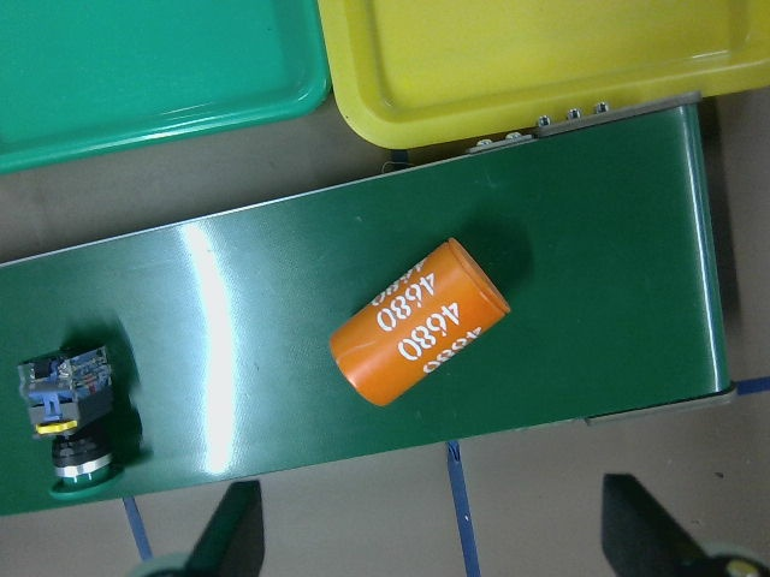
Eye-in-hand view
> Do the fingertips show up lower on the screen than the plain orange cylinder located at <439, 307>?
yes
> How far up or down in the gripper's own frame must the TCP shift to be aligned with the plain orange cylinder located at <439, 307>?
1.5in up
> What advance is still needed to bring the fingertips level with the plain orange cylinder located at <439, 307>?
3.8in
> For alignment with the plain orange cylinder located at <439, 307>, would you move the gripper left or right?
right
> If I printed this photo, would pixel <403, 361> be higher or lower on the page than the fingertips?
higher
